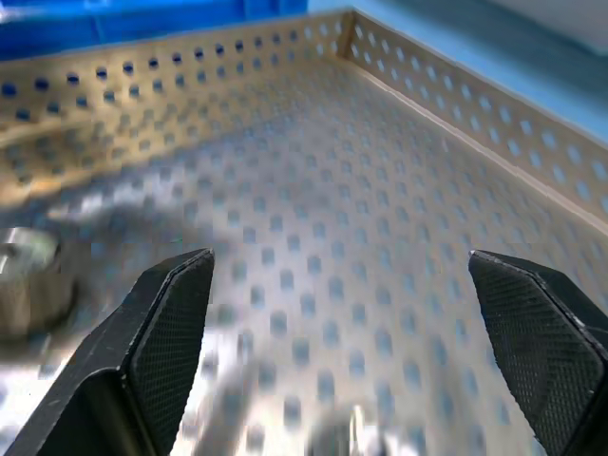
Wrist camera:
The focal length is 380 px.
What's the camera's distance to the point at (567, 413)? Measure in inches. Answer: 2.5 inches.
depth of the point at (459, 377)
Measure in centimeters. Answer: 13.9 centimeters.
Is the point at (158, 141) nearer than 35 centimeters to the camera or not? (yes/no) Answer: Yes.
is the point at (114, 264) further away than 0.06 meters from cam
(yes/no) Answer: Yes.
